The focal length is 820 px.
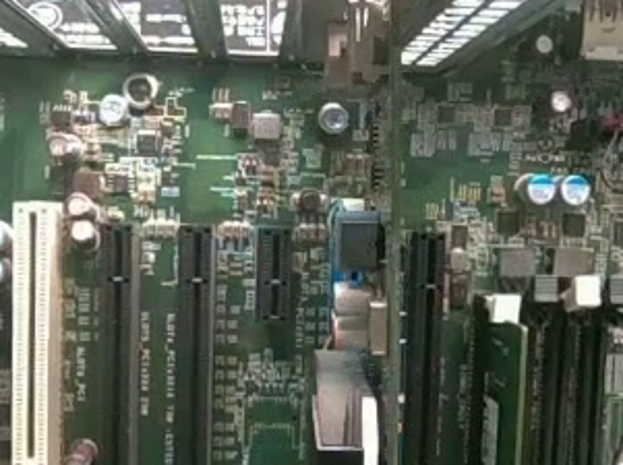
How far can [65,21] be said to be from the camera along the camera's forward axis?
0.178 meters

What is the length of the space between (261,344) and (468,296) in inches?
2.31

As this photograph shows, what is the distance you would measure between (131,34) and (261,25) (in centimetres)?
3.3

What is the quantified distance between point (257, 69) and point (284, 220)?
0.041 m

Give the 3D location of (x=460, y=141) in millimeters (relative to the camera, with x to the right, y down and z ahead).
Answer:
(41, -25, 224)

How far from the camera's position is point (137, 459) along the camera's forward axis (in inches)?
8.66

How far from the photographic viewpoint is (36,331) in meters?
0.207

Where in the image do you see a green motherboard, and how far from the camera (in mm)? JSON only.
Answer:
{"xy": [274, 344], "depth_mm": 223}

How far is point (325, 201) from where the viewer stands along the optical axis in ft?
0.729

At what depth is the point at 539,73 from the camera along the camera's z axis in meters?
0.224

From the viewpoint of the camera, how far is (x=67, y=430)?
21.8 centimetres

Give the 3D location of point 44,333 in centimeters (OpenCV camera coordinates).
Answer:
(-6.8, 2.6, 20.7)

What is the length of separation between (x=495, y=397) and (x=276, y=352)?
5.9 cm

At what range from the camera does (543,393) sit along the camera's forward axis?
225 millimetres

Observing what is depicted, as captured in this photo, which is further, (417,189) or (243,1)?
(417,189)

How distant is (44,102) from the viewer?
0.216m

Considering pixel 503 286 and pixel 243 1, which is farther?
pixel 503 286
